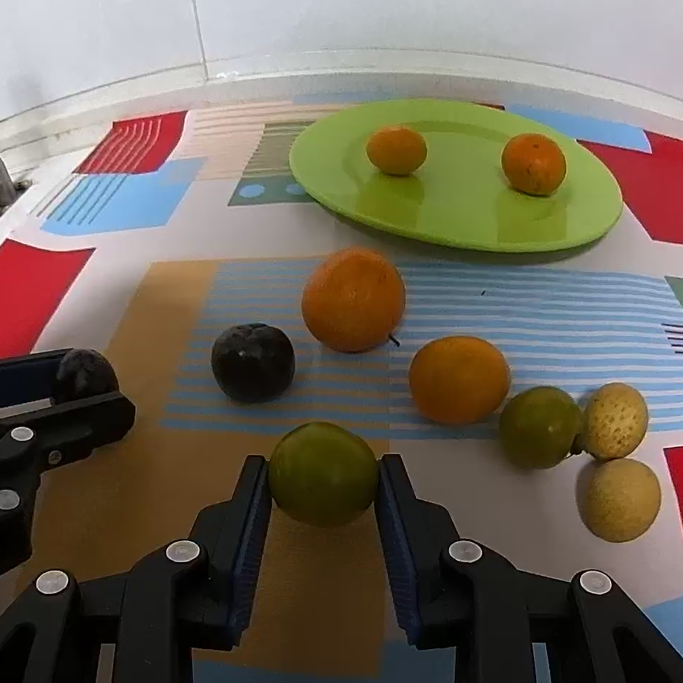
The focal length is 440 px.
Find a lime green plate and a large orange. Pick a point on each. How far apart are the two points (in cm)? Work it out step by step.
Lime green plate: pixel (458, 199), depth: about 24.6 cm
Large orange: pixel (353, 297), depth: about 15.6 cm
Gap across the image: about 9.9 cm
Depth gap = 24.6 - 15.6 = 9.0 cm
Straight-line distance = sqrt(gap across the image^2 + depth gap^2) = sqrt(9.9^2 + 9.0^2) = 13.4 cm
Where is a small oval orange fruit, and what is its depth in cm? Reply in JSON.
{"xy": [533, 164], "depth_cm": 22.6}
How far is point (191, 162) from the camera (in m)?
0.318
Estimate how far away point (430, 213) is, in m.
0.229
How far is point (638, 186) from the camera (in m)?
0.268
